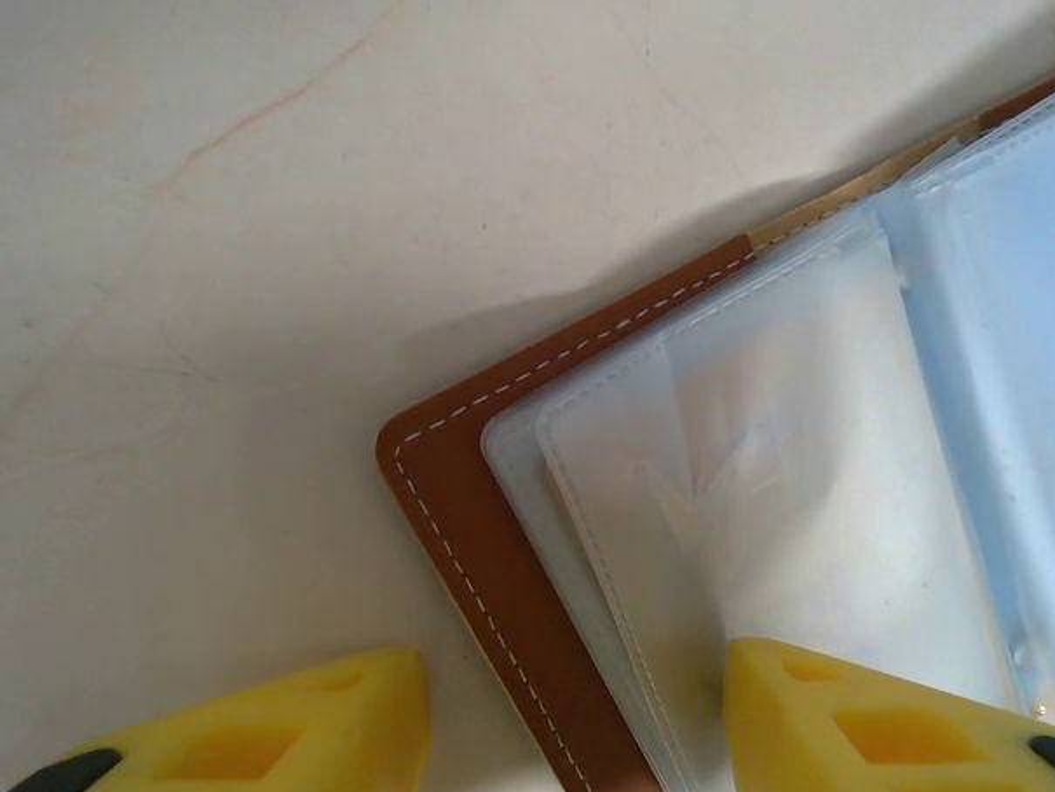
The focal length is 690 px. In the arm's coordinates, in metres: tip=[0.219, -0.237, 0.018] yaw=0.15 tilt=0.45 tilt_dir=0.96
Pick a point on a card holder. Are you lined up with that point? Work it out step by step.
Card holder: at (508, 595)
Where the gripper would land: (570, 673)
Gap right in the image: about -0.008 m
Gap up in the image: about 0.012 m
Image right, in the arm's axes = (cos(yaw), sin(yaw)) = (cos(0.15), sin(0.15)) = (0.989, 0.149)
Image up, in the arm's axes = (-sin(yaw), cos(yaw)) = (-0.149, 0.989)
Move = gap right * image right + gap up * image up = -0.008 * (0.989, 0.149) + 0.012 * (-0.149, 0.989) = (-0.010, 0.011) m
Target = tip + move = (0.219, -0.237) + (-0.010, 0.011) = (0.209, -0.226) m
Length of the move = sqrt((-0.010)^2 + 0.011^2) = 0.015 m
Lined up (within 0.02 m)? 0.015 < 0.02, so yes
